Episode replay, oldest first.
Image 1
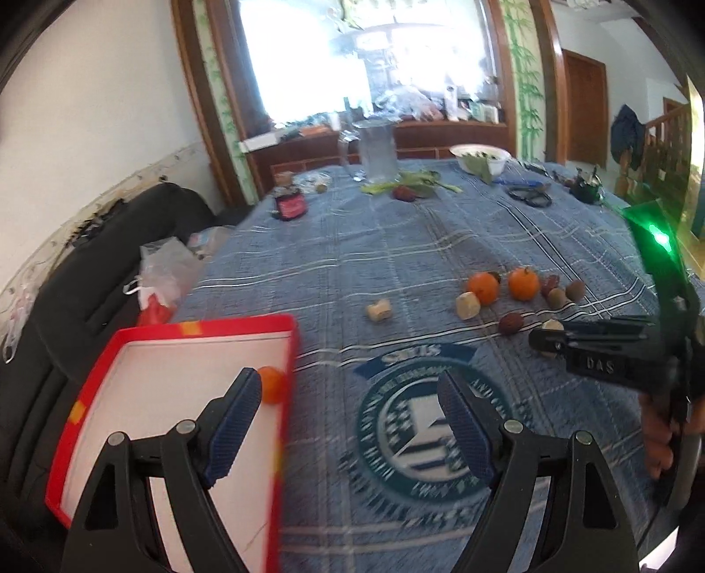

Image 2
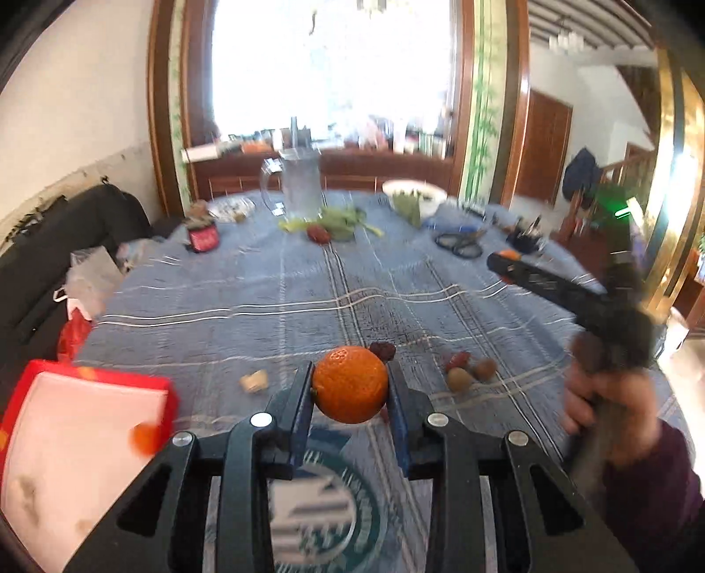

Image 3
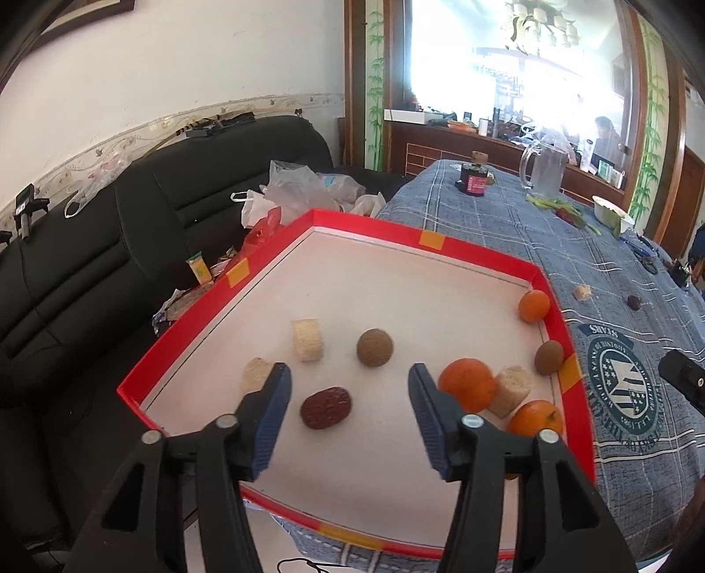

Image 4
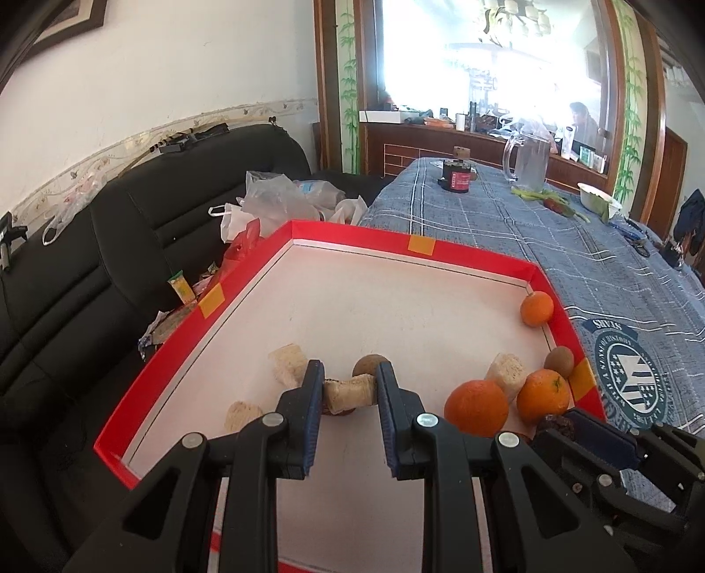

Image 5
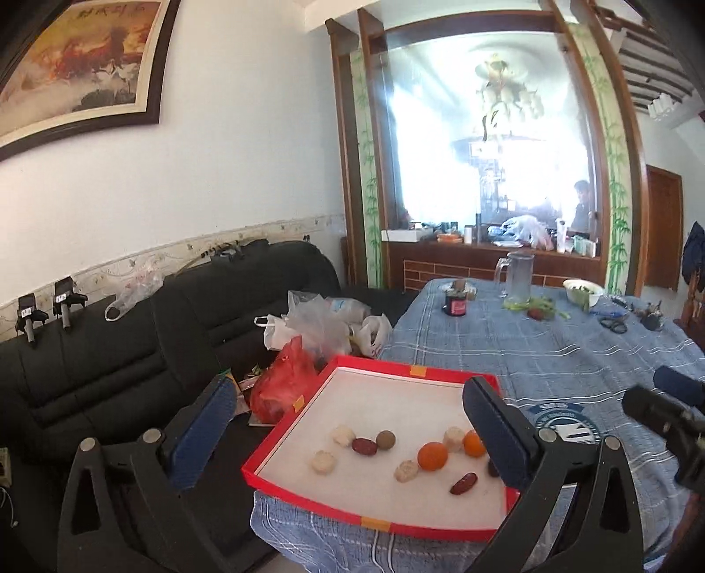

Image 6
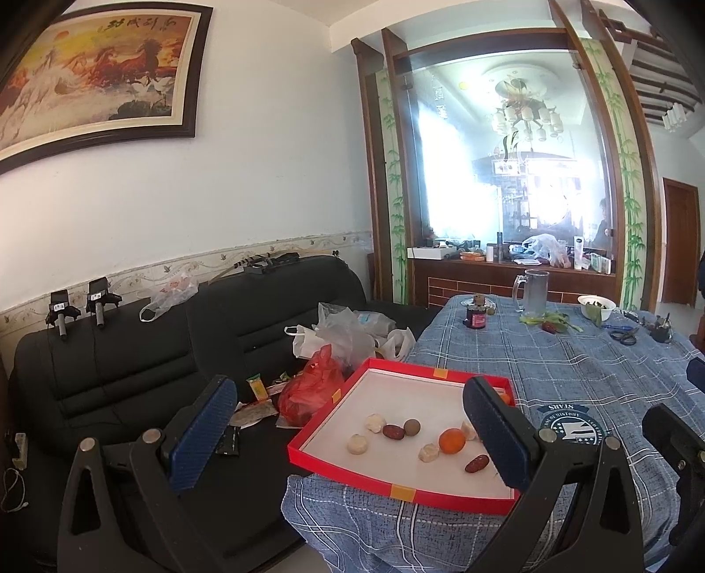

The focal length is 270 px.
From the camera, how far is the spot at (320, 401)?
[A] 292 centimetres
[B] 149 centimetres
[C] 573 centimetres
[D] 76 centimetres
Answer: D
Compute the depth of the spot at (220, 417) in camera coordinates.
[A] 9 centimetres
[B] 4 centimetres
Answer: A
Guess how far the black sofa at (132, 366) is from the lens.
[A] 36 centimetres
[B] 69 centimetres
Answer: B
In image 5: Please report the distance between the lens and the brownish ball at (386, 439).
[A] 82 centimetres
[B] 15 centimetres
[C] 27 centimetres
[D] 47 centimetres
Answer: C
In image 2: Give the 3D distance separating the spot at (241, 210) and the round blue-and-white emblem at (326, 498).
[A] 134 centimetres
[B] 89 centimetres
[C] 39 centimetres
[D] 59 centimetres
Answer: D
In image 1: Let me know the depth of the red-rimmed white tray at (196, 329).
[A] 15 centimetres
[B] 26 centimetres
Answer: B
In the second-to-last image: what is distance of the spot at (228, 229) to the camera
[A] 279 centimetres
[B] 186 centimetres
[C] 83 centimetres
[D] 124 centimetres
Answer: D
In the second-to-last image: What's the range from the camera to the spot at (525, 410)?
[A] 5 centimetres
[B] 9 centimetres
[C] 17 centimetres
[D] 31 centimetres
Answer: D
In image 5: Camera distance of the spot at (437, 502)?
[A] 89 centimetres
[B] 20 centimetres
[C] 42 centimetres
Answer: B
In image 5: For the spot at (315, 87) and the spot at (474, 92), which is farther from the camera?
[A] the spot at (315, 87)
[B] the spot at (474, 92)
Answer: A
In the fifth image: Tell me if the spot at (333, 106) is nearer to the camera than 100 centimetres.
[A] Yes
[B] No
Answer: B
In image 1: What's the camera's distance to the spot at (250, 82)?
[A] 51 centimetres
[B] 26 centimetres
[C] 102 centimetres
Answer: C
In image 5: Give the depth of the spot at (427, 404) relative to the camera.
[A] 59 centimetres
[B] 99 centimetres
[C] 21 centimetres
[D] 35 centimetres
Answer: D
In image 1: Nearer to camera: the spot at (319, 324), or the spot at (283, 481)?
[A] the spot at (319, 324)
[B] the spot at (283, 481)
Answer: B
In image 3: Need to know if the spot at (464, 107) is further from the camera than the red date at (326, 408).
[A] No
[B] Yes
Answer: B
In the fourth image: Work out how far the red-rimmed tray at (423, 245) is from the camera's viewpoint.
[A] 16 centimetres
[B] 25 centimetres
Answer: B
